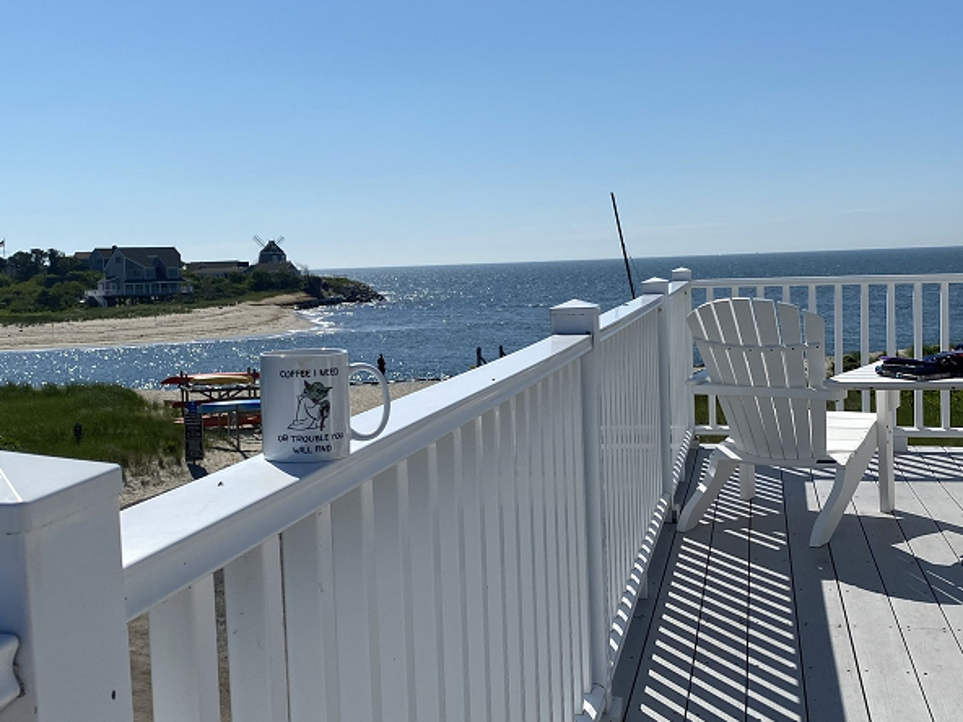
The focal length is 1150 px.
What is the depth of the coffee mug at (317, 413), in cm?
107.5
